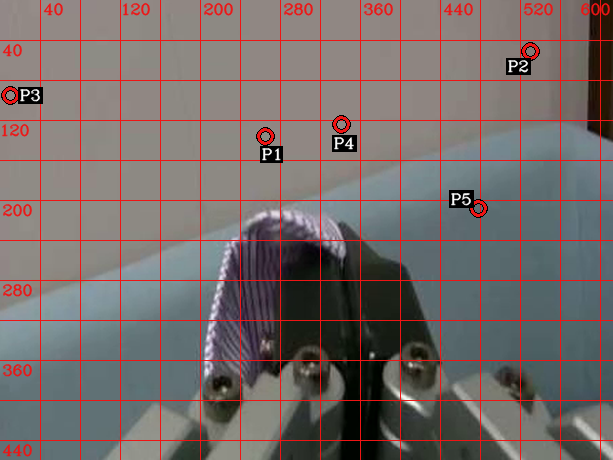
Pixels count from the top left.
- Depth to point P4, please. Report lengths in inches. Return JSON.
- {"value_in": 27.3}
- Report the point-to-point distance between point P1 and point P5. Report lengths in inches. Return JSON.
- {"value_in": 13.5}
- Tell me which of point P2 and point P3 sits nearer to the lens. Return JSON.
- {"value": "point P3"}
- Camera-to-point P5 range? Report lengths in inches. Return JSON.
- {"value_in": 27.5}
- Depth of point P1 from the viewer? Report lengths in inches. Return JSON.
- {"value_in": 25.8}
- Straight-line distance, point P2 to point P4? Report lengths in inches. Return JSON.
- {"value_in": 16.2}
